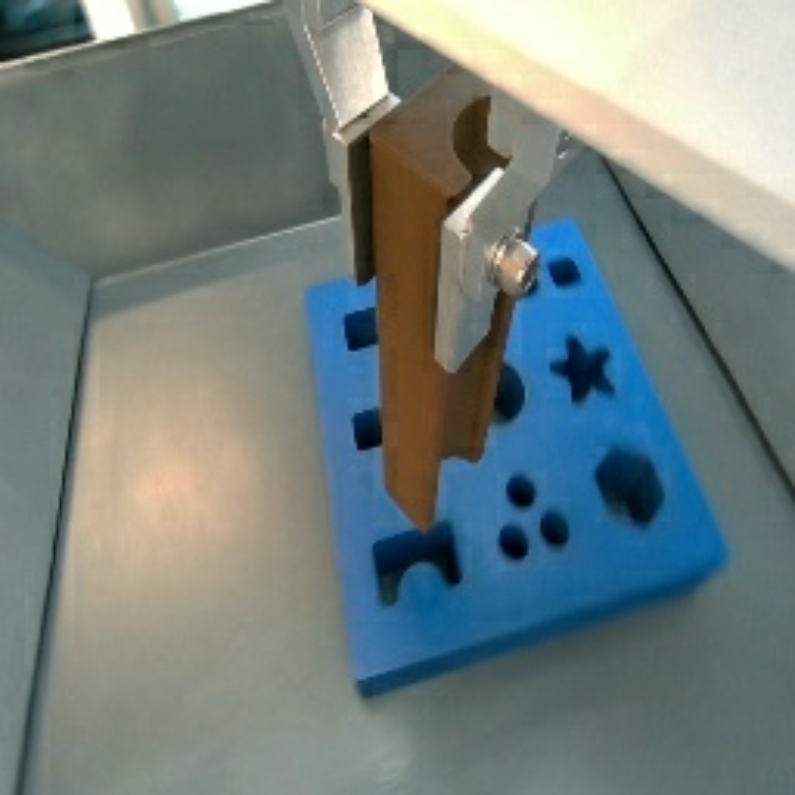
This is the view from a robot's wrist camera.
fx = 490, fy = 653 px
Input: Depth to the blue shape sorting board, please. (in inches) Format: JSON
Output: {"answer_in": 12}
